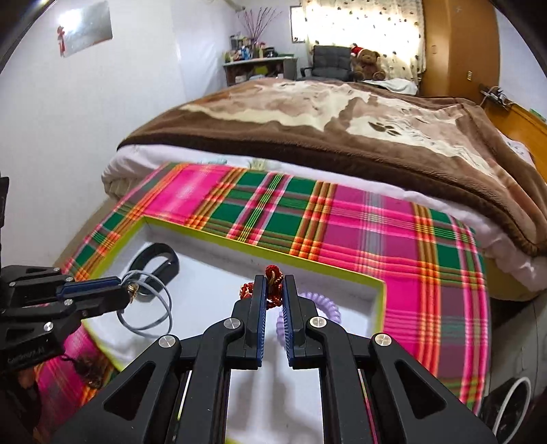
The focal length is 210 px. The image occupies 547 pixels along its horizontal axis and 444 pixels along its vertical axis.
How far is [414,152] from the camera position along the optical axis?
44.6 centimetres

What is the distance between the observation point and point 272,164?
1.409 ft

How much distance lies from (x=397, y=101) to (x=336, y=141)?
3.260 ft

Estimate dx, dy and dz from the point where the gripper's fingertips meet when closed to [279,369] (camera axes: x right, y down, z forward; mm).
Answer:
(5, 72, 9)

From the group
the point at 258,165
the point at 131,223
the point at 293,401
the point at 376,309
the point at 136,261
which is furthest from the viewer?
the point at 258,165

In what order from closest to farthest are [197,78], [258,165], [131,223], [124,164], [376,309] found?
[376,309] → [131,223] → [258,165] → [124,164] → [197,78]

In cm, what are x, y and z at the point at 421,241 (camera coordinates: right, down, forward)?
(17.7, 1.4, 20.4)

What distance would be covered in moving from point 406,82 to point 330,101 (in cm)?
153.9

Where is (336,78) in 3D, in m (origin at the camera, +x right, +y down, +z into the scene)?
(0.652, -1.524, 1.652)

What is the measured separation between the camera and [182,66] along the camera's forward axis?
1327 millimetres

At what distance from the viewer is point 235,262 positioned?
0.670ft

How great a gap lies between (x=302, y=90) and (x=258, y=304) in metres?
1.254

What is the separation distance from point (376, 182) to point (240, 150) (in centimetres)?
30.3

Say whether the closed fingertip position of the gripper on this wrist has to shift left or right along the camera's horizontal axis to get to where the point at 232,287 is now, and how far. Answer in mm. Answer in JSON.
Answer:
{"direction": "left", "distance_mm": 38}

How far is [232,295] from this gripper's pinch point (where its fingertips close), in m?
0.072

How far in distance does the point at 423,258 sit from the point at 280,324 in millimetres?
170

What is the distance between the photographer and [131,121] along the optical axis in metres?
1.129

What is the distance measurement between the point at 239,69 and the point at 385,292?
2657 millimetres

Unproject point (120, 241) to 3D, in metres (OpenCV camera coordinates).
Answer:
(-0.183, 0.015, 0.207)

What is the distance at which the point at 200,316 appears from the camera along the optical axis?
0.566 ft

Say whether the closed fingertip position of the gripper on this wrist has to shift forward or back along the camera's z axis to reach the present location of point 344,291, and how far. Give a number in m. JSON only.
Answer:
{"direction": "forward", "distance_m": 0.038}

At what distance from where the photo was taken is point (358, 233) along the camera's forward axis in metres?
0.226

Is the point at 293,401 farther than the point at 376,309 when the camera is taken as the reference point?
No

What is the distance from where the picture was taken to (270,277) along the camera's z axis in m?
0.122

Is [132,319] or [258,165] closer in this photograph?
[132,319]

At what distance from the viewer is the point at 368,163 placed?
0.361m

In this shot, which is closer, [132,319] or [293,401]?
[293,401]
